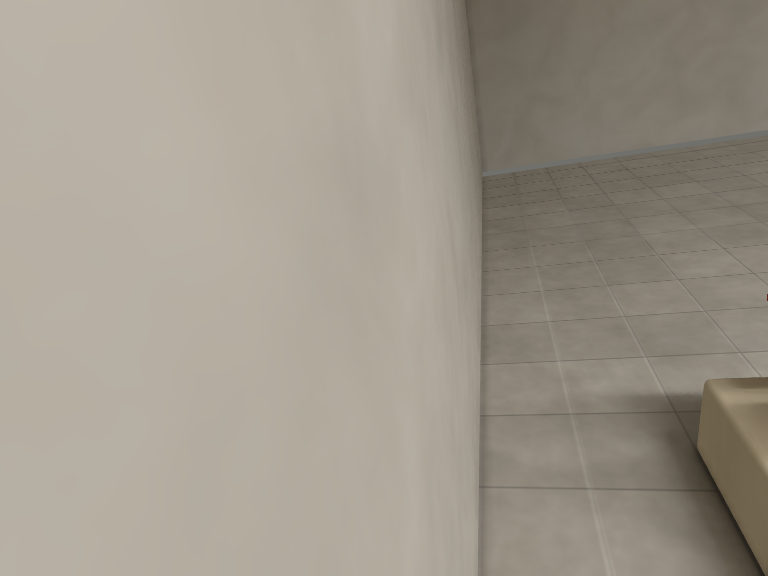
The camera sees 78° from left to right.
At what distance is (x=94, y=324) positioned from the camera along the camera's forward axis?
14.8 cm

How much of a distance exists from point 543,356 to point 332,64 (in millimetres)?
1659

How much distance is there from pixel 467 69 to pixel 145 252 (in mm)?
3617

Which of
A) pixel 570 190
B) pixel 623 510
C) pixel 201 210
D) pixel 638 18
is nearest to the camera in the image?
pixel 201 210

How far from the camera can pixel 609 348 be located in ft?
5.954

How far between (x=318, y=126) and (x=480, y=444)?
134.7 centimetres

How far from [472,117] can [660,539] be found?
2999mm

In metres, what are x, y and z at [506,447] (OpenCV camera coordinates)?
(0.382, 0.497, 1.466)

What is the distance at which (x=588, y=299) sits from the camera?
2173 mm

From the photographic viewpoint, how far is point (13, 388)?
0.403 ft

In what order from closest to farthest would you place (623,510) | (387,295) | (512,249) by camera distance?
(387,295) → (623,510) → (512,249)

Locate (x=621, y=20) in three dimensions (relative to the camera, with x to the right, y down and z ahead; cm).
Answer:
(205.8, -231.8, 407.3)

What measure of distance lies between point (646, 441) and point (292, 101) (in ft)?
4.837

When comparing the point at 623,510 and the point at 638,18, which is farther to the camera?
the point at 638,18

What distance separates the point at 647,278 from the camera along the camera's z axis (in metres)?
2.243

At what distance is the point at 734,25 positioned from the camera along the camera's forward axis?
12.939 ft

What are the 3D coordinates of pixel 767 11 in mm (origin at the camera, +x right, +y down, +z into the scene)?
(3152, -2272, 3863)

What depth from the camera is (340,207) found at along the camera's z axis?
390mm

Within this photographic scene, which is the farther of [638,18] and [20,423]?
[638,18]

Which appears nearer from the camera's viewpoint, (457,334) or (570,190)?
(457,334)

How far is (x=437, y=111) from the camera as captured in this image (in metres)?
1.180

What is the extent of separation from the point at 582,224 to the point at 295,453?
3.097 metres

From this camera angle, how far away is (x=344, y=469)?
1.133 ft
